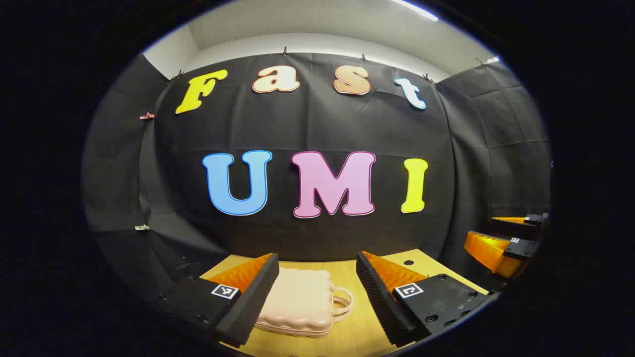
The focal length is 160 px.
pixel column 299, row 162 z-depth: 61.6 centimetres
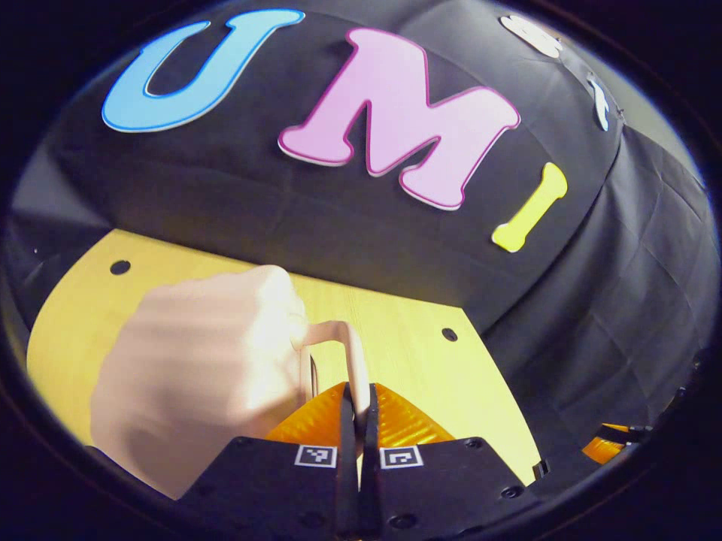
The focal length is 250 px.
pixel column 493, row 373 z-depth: 55.6 centimetres
